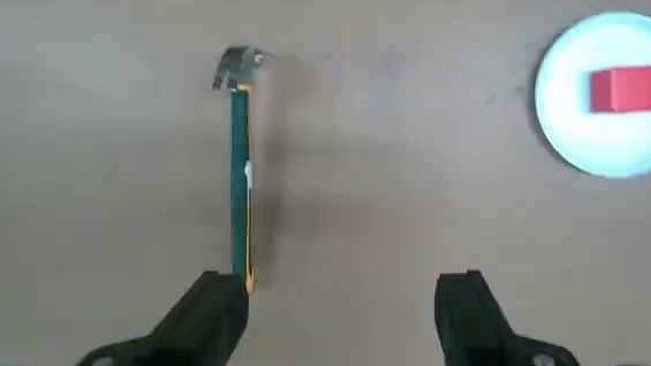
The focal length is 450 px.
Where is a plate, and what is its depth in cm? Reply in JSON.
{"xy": [618, 145], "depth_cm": 51.9}
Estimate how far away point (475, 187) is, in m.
0.528
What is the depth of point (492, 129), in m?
0.525
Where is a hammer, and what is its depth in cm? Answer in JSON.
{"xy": [239, 164], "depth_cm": 48.2}
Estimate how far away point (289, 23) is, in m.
0.522
